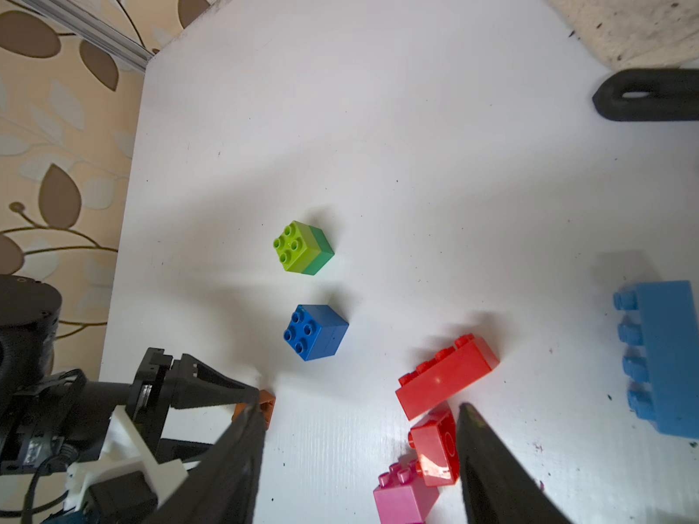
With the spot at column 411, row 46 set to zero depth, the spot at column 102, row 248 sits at 0.36 m.
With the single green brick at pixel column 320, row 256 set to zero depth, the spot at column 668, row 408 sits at -0.15 m.
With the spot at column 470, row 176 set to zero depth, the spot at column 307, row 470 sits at 0.05 m.
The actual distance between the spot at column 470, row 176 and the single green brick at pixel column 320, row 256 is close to 0.14 m.
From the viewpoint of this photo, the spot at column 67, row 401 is 0.23 m away.
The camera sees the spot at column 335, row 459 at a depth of 0.25 m.
